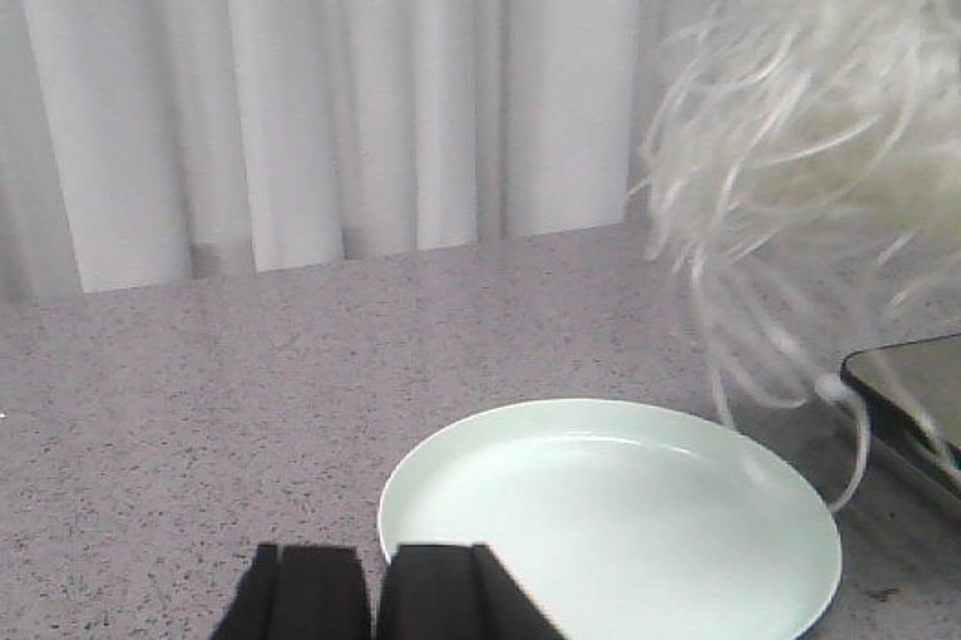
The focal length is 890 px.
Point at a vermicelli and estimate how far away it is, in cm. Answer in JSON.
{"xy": [788, 149], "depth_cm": 26.7}
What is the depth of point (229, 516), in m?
0.423
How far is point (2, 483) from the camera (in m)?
0.463
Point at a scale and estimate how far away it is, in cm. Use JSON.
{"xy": [910, 392], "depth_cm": 40.4}
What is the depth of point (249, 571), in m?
0.106
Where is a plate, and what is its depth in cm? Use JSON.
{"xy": [614, 551], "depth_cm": 37.8}
